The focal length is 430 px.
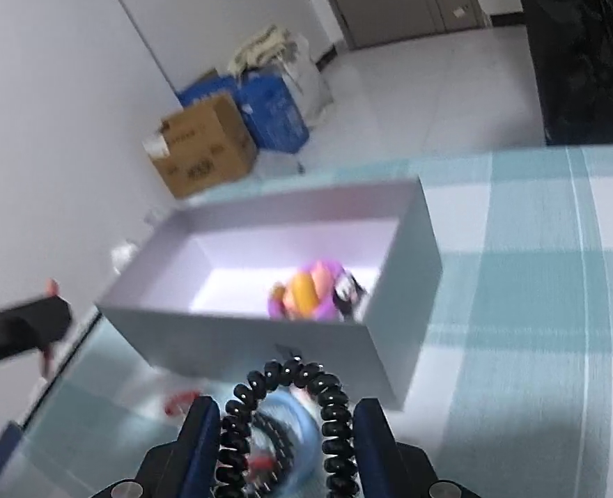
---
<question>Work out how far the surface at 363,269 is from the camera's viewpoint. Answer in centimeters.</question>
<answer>26.4cm</answer>
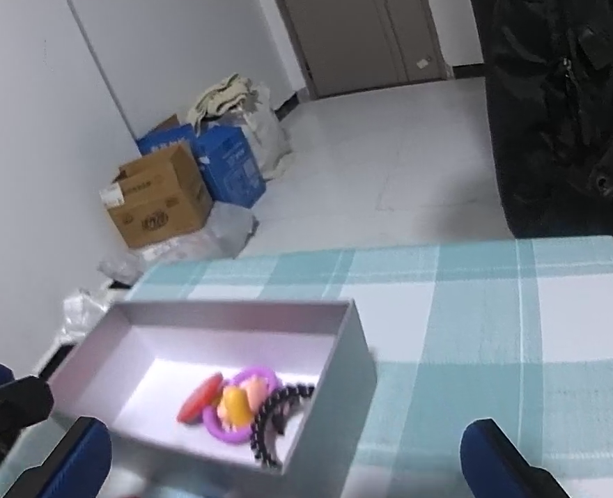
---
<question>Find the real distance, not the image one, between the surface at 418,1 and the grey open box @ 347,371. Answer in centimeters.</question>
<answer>238.4cm</answer>
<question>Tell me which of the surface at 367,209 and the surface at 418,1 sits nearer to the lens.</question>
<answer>the surface at 367,209</answer>
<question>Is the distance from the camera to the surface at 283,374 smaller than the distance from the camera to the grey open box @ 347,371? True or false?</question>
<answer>false</answer>
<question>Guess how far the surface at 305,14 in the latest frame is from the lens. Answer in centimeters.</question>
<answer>226.7cm</answer>
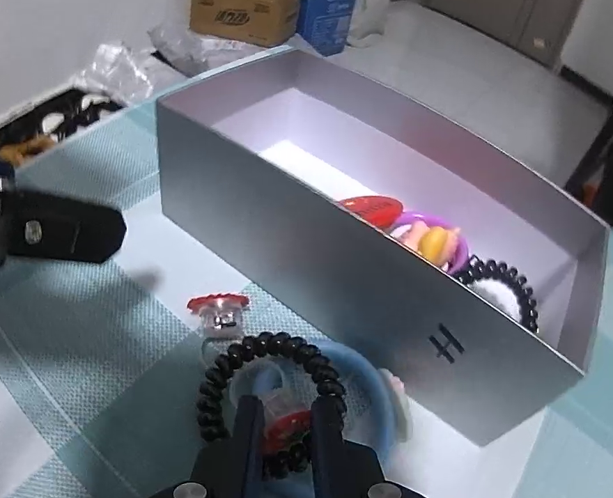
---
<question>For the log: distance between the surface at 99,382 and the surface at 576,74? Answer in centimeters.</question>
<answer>254.1cm</answer>
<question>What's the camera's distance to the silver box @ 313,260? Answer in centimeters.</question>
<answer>15.0cm</answer>
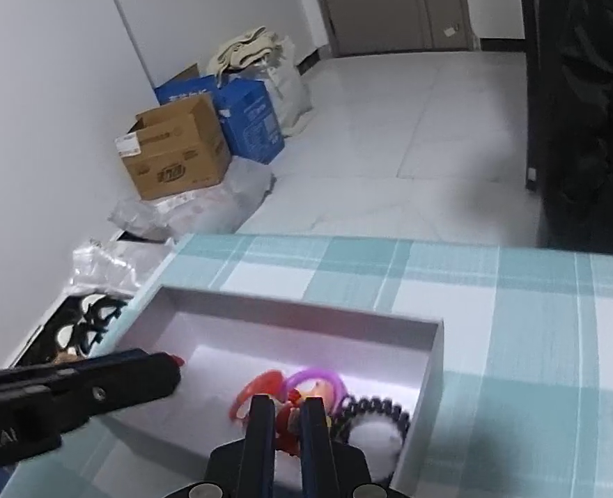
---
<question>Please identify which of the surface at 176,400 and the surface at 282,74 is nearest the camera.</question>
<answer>the surface at 176,400</answer>
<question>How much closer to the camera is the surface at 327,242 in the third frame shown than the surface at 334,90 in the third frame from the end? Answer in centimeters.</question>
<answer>238.0cm</answer>
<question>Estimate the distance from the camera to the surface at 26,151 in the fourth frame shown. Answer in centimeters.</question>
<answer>91.7cm</answer>
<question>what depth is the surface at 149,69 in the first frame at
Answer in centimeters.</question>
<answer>128.3cm</answer>
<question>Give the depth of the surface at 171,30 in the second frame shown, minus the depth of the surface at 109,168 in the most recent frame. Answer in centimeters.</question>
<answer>38.8cm</answer>
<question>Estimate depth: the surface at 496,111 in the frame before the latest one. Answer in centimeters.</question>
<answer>135.9cm</answer>
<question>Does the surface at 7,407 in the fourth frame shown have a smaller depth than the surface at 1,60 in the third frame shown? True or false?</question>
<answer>true</answer>
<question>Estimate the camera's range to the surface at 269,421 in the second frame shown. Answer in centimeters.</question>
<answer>22.2cm</answer>
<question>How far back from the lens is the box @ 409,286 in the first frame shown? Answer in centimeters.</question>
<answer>19.0cm</answer>
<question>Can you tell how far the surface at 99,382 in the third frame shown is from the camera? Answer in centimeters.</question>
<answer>13.9cm</answer>
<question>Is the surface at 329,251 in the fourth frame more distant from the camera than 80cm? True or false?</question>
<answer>false</answer>
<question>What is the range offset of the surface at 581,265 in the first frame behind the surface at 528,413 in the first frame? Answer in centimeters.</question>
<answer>4.6cm</answer>
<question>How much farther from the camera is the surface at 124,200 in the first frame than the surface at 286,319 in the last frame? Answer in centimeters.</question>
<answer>96.0cm</answer>
